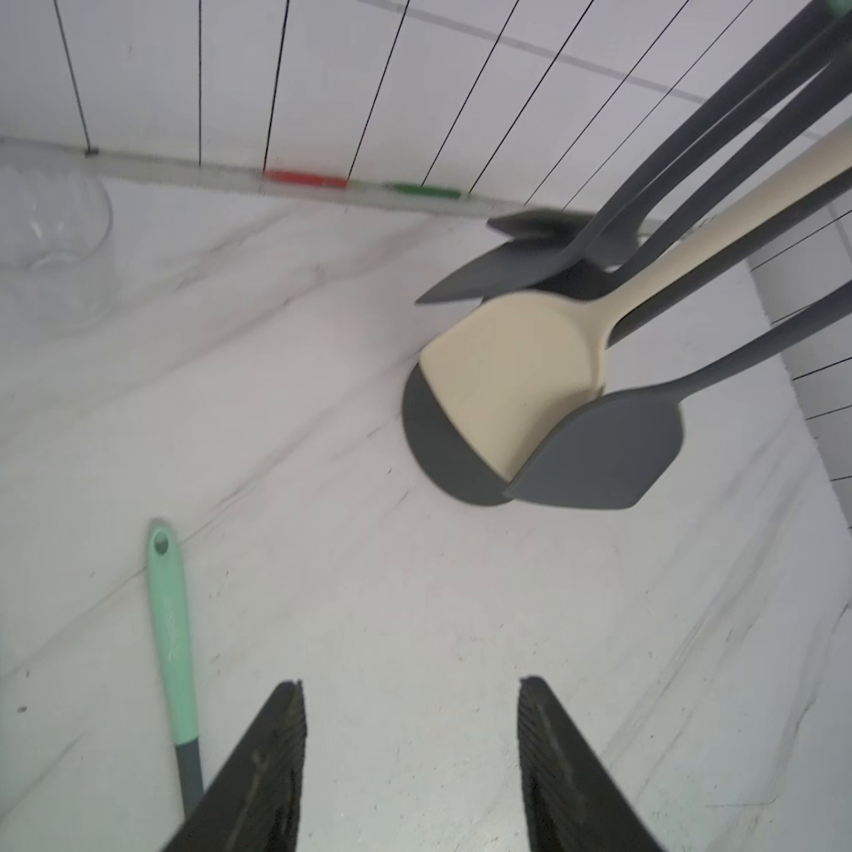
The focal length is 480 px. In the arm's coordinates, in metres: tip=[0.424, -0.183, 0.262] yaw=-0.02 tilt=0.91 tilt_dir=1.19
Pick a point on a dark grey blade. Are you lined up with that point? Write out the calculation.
Dark grey blade: at (608, 451)
Spot straight below the gripper: (247, 648)
Gap right in the picture ≈ 0.169 m
Gap up in the picture ≈ 0.098 m
Picture right, in the arm's axes = (cos(yaw), sin(yaw)) = (cos(-0.02), sin(-0.02)) = (1.000, -0.020)
Picture up, in the arm's axes = (-sin(yaw), cos(yaw)) = (0.020, 1.000)
Move = gap right · picture right + gap up · picture up = 0.169 · (1.000, -0.020) + 0.098 · (0.020, 1.000) = (0.171, 0.095) m
Goal = tip + move = (0.424, -0.183) + (0.171, 0.095) = (0.595, -0.088) m
Distance to move = √(0.171² + 0.095²) = 0.196 m
Lined up (within 0.02 m)? 0.196 ≥ 0.02, so no
